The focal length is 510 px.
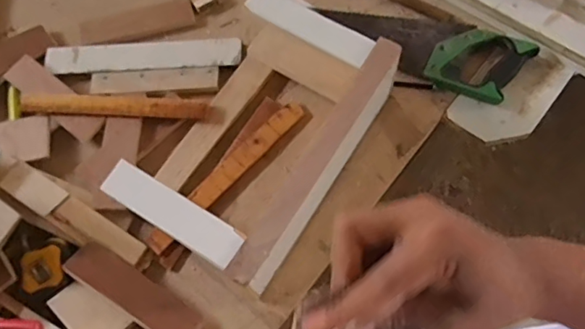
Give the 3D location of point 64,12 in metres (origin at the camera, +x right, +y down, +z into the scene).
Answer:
(-0.402, -0.267, 0.901)

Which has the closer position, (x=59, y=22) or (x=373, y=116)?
(x=373, y=116)

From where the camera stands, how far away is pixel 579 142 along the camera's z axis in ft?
5.000

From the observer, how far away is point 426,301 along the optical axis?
296mm

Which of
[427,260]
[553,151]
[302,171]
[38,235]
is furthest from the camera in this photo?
[553,151]

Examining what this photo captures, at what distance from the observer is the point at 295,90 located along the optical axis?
812 mm

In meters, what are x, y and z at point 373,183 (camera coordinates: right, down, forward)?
(0.120, 0.028, 0.750)

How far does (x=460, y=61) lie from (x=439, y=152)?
729mm

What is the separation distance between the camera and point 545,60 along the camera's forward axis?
78.8cm

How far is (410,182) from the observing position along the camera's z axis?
4.976ft

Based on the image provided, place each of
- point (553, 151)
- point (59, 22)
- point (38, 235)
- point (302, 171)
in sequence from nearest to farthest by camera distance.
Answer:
point (302, 171), point (38, 235), point (59, 22), point (553, 151)

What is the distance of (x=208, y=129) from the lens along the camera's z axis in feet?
2.538

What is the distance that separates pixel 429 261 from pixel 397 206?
41 mm

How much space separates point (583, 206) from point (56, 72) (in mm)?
1401

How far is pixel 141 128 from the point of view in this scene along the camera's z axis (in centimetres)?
77.7

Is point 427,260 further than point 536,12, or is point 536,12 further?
point 536,12

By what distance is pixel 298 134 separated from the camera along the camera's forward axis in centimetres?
79.3

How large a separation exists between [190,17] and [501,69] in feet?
1.688

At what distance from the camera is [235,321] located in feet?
2.257

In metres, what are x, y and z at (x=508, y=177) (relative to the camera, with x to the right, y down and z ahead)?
(0.616, 0.036, 1.457)

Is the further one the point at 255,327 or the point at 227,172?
the point at 227,172

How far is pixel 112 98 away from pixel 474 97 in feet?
1.817

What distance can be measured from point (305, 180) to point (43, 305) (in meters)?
0.391
